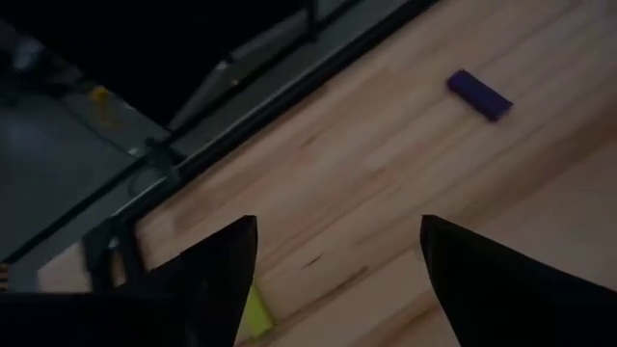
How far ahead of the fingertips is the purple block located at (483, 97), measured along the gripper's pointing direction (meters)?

0.262 meters

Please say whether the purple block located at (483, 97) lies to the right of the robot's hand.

yep

